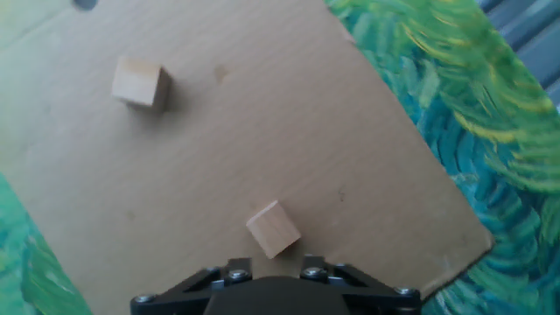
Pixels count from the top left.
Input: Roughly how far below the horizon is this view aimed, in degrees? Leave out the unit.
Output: 86
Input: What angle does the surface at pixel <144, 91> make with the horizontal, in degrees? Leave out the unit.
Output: 3
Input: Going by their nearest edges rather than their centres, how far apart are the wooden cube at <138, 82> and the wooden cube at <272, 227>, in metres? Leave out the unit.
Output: 0.107
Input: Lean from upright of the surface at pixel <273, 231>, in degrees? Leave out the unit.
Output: 84
